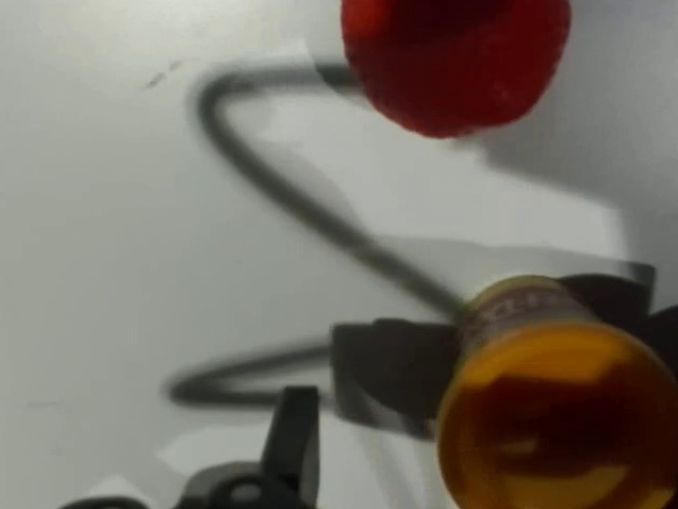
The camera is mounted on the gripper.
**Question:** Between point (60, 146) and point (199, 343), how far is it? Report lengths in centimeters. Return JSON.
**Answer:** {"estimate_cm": 6.2}

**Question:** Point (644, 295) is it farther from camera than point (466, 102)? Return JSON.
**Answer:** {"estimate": true}

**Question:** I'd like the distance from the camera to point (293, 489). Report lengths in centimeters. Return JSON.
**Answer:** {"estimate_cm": 12.2}

